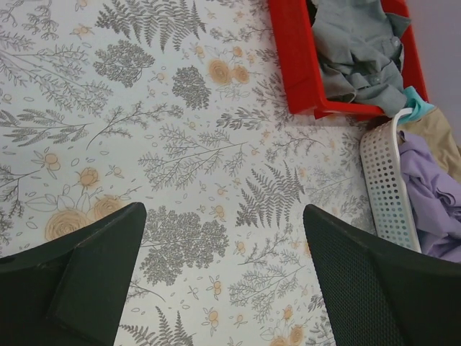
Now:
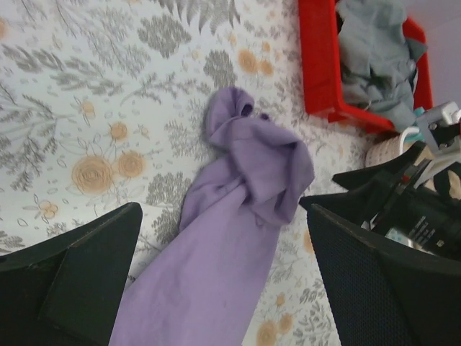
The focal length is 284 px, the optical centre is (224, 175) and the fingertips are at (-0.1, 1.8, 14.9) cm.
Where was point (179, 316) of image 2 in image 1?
out of view
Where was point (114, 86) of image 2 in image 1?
[77, 129]
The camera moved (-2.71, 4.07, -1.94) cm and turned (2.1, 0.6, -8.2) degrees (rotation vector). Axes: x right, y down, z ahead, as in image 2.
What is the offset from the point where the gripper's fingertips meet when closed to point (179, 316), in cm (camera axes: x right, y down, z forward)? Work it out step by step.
In image 1: out of view, so can't triangulate
Depth ~ 30.7 cm
Right of the camera ~ -5.0 cm
Down from the camera ~ 15.4 cm
Offset = (right, down, depth) - fingertips = (-5.0, 15.4, 30.7) - (-0.1, 1.8, 14.9) = (-4.9, 13.6, 15.8) cm
Between the fingers? no
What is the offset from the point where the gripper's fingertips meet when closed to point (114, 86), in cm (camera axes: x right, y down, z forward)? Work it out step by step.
In image 1: (77, 129)
Lens distortion: small
With the camera's turn undone = (77, 129) rotated by (-2.1, -0.6, 8.2) degrees = (82, 119)
Shift in y = 119 - 86 = 33 px
Pixels from centre = 119 - 175 = -56 px
Depth = (focal length * move down - pixels from centre * move ahead) / shift = (284 * 4.07 - (-56) * (-1.94)) / 33 = (1155.88 - 108.64) / 33 = 1047.24 / 33 = 31.7 cm
Right of the camera ~ -12.5 cm
Down from the camera ~ -10.1 cm
Offset = (right, down, depth) - fingertips = (-12.5, -10.1, 31.7) - (-0.1, 1.8, 14.9) = (-12.4, -11.9, 16.8) cm
Between the fingers? no
